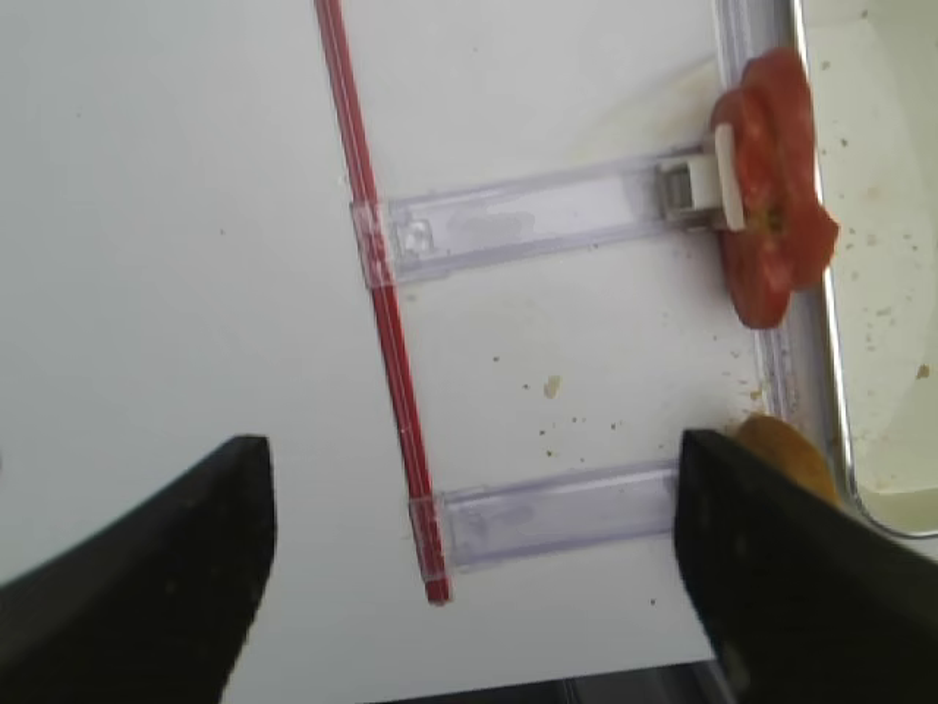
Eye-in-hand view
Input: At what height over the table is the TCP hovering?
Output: 204 mm.
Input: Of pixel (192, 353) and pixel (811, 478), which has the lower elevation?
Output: Pixel (192, 353).
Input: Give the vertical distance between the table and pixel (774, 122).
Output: 61 mm.
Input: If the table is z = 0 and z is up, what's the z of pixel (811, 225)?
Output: 68 mm.
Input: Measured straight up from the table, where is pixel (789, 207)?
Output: 63 mm.
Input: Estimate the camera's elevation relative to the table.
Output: 320 mm.
